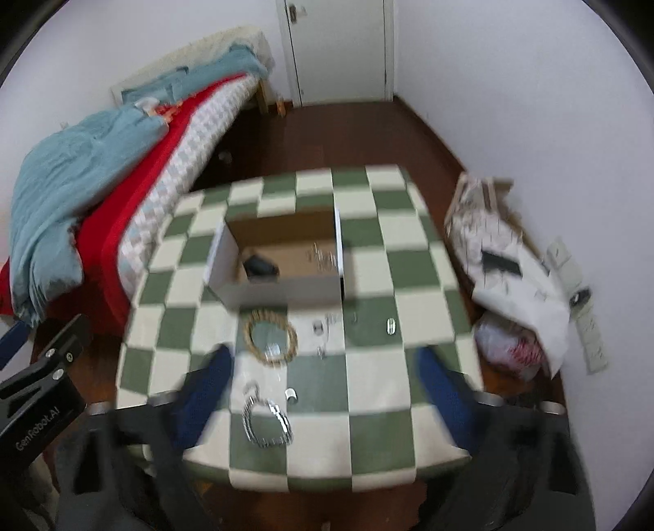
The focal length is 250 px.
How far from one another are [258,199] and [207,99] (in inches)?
41.29

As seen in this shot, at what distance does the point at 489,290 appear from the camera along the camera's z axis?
57.8 cm

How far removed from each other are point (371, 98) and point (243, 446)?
249.5 cm

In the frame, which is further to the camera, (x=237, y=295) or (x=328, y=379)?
(x=237, y=295)

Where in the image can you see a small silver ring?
[290, 394]

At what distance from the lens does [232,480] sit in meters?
0.218

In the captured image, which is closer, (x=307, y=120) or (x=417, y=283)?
(x=417, y=283)

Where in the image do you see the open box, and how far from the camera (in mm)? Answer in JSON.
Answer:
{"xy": [277, 286], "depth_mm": 304}

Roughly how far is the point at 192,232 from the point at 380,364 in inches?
16.61

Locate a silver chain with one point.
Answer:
(265, 420)

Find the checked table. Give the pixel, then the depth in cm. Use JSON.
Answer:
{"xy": [367, 265], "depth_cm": 37.3}

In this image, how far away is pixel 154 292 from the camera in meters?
0.379

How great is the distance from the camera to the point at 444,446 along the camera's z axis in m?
0.225

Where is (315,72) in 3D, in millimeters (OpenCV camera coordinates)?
(-84, -1743, 1619)

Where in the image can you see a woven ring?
(270,338)

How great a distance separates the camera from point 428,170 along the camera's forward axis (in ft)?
3.989

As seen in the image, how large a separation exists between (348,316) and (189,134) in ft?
2.918

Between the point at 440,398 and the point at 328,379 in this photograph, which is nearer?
the point at 440,398

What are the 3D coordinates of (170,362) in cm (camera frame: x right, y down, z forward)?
(-23.2, 12.6, 30.9)

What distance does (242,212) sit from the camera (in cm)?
46.7

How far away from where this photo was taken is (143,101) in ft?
3.769

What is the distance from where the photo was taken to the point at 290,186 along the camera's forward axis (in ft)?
1.630
